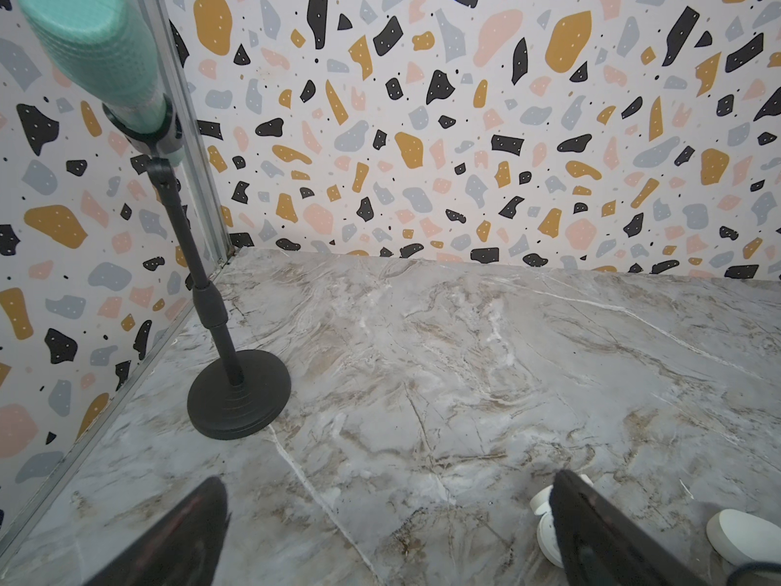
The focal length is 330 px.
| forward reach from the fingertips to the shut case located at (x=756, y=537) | 10 cm |
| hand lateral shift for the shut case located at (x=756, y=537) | right 32 cm |
